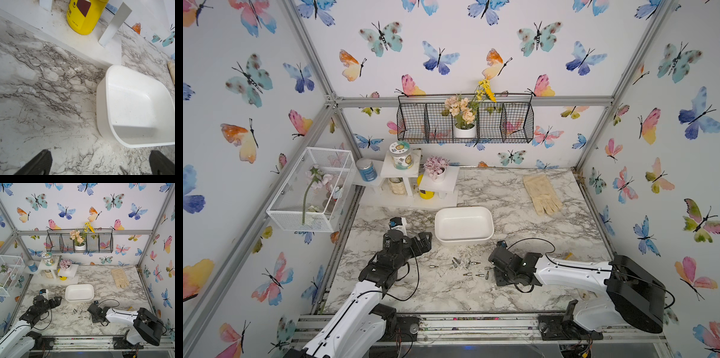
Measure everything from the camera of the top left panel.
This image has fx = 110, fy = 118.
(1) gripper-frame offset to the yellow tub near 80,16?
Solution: 43 mm to the left, 130 mm up and 217 mm forward to reach the yellow tub near 80,16.
